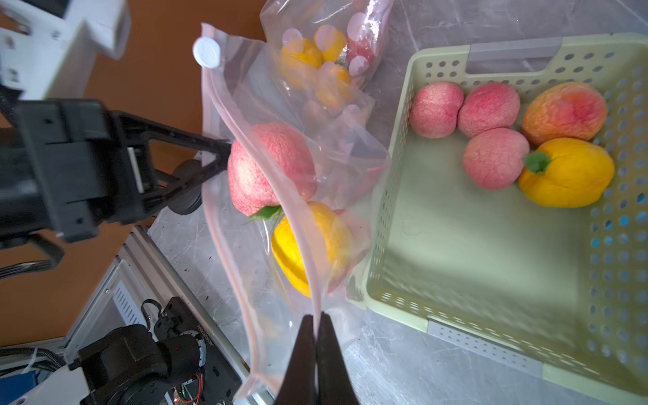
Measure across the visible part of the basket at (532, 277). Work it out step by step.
True size ≈ 29.6 cm
Opposite edges: (505, 42), (505, 362)
Size in pixels = 362 − 42 = 320 px
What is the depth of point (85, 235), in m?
0.118
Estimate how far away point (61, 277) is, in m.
0.457
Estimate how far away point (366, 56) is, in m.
0.339
